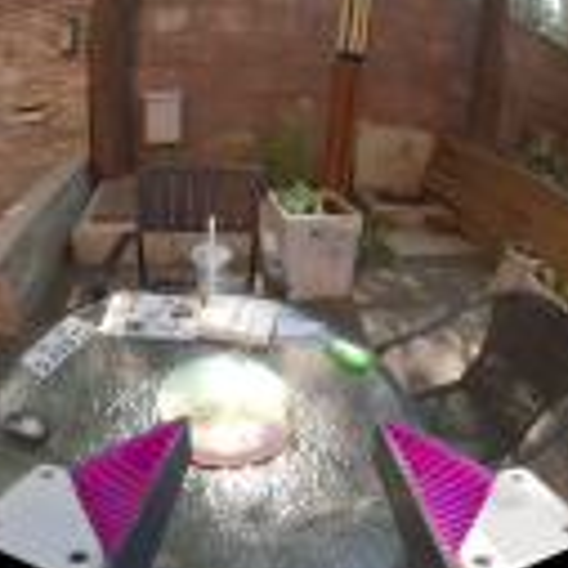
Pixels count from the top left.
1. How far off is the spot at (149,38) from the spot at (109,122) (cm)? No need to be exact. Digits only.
86
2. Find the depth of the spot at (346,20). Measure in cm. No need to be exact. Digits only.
195
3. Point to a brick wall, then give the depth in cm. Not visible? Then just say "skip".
(230,51), 301 centimeters
